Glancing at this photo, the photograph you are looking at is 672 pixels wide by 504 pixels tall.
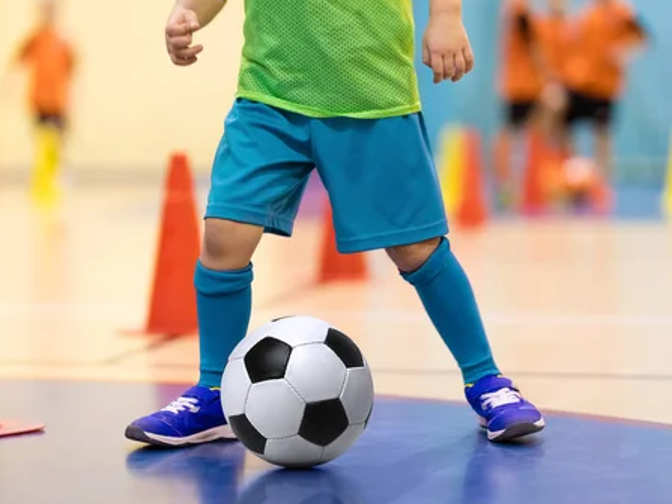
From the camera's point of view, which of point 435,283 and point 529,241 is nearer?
point 435,283

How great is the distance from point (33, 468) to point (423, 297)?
107 cm

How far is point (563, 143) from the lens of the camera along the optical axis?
19248 millimetres

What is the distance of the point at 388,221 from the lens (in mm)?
4903

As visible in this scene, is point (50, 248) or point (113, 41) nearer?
point (50, 248)

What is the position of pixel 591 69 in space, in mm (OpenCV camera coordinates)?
(2114, -1505, 18527)

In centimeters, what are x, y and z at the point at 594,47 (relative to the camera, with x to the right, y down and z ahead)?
(212, -168, 1838)

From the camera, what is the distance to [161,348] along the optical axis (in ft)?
23.4

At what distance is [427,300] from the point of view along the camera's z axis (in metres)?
5.09

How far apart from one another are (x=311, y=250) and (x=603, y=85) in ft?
22.3

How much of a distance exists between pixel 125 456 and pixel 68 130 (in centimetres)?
2158

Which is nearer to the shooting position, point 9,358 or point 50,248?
point 9,358

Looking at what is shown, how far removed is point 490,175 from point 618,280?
1531 cm

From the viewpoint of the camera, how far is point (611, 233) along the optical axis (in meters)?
13.7

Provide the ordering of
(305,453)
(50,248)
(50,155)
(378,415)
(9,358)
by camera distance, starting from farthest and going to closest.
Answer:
(50,155), (50,248), (9,358), (378,415), (305,453)

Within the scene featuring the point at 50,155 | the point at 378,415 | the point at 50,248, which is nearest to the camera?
the point at 378,415

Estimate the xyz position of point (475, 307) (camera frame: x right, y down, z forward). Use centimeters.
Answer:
(33, 13, 522)

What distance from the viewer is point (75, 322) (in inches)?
320

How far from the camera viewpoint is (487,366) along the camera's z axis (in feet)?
16.8

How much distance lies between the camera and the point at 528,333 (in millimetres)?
7606

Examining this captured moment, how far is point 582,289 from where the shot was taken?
9.45 m

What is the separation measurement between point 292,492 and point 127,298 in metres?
5.20

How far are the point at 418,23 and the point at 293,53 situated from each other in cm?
1718
